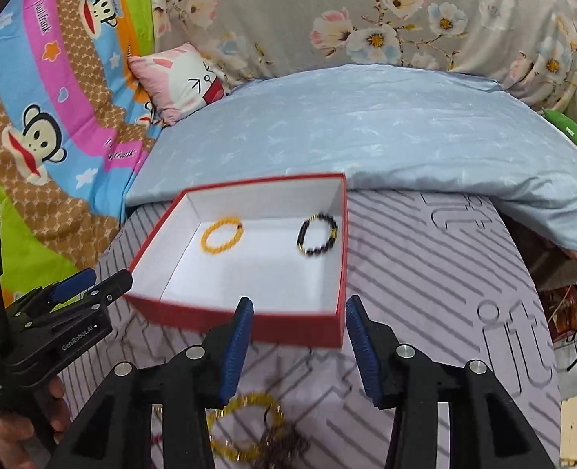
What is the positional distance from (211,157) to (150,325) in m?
0.341

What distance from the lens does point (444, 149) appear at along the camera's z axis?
1.161 feet

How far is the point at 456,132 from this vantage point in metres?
0.399

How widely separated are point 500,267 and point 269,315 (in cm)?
26.0

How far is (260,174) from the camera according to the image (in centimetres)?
38.3

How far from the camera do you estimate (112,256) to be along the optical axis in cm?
37.5

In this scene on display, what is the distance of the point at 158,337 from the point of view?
0.805ft

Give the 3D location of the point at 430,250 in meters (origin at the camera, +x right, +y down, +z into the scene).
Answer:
(0.160, 0.018, 0.254)

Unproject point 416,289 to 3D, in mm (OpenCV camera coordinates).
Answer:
(127, 54, 225)

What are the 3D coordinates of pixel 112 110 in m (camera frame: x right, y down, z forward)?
(-0.563, -0.399, 0.589)

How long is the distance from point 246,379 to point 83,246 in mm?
470

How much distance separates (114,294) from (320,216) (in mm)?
253

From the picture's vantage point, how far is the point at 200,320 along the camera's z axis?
0.206m

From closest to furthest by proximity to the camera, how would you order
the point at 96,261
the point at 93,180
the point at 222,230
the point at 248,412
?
the point at 248,412
the point at 222,230
the point at 96,261
the point at 93,180

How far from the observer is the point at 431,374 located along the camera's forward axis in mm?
60

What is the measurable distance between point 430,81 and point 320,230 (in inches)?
32.44

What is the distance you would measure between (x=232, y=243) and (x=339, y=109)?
1.429ft

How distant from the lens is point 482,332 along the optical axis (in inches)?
6.67

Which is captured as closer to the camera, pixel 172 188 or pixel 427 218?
pixel 427 218

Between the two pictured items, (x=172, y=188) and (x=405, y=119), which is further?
(x=405, y=119)

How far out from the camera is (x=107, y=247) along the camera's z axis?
40.4 centimetres

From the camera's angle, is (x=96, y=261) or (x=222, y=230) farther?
(x=96, y=261)

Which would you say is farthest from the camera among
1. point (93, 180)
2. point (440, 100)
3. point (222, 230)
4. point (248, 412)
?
point (440, 100)
